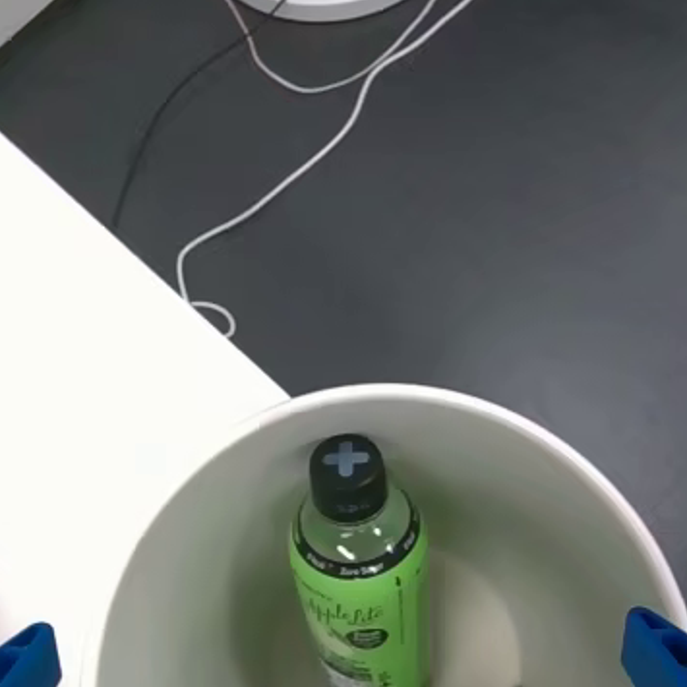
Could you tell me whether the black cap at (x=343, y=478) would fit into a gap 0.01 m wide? No
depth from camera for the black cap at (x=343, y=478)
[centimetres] 29.8 cm
